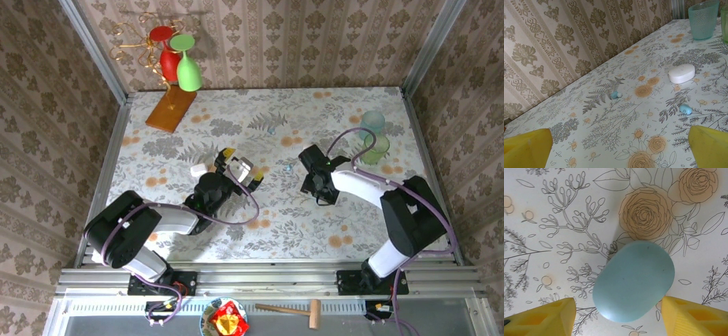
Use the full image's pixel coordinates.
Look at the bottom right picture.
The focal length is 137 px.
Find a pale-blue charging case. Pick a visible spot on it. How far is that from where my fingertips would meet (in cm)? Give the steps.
Where the fingertips would meet: pixel (618, 304), depth ≈ 9.3 cm
Pale-blue charging case: pixel (635, 273), depth ≈ 7.3 cm
Ahead = object depth - fingertip depth = 7.3 - 9.3 = -2.0 cm
Right of the fingertips ≈ 0.9 cm
Down from the fingertips ≈ -2.4 cm
Distance = sqrt(ahead^2 + right^2 + down^2) = sqrt((-2.0)^2 + 0.9^2 + (-2.4)^2) = 3.3 cm
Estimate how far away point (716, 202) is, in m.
0.10
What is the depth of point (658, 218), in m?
0.10
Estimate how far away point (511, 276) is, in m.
0.12
